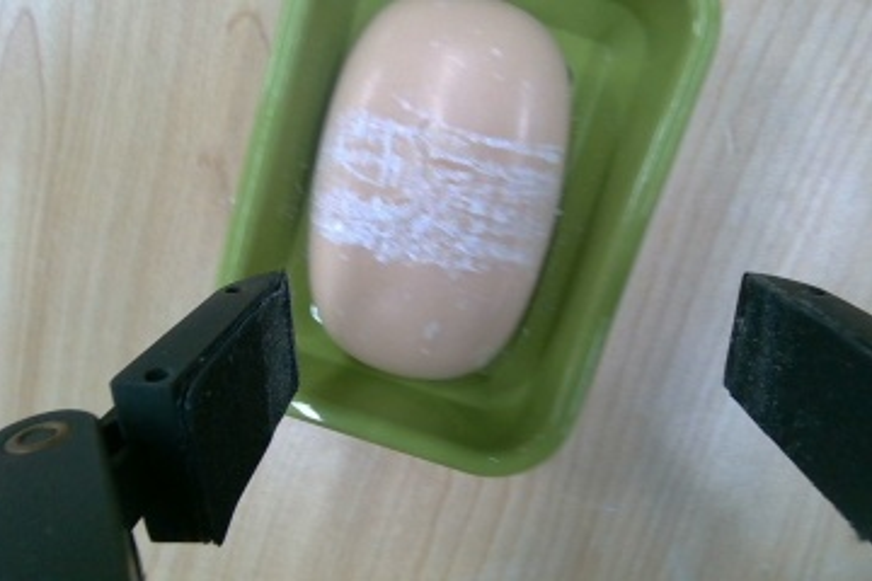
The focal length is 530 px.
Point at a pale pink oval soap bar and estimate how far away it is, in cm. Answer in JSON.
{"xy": [442, 151], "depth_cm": 10.9}
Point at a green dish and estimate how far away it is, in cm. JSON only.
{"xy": [485, 422], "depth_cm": 13.5}
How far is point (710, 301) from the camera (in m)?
0.152
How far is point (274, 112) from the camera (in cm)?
11.5
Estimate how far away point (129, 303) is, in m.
0.160
